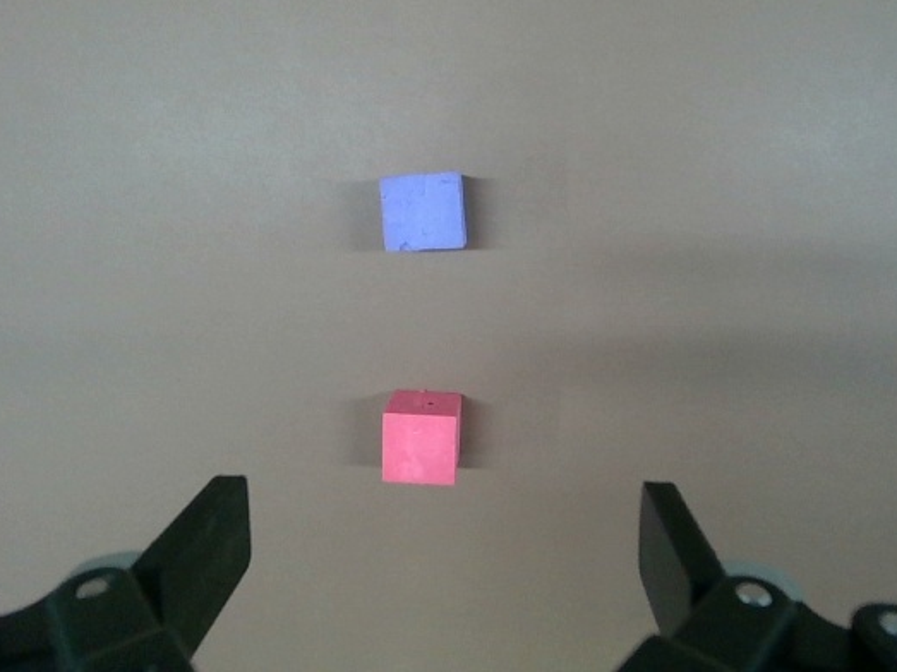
Find the true width of the red-pink cube at 422,439. No need to be exact.
Answer: Roughly 6 centimeters.
Camera distance of the red-pink cube at 422,439? No need to be exact.
Answer: Roughly 54 centimeters.
How far away from the viewer does the purple-blue cube at 426,213 sit? No need to be exact.
Answer: Roughly 52 centimeters.
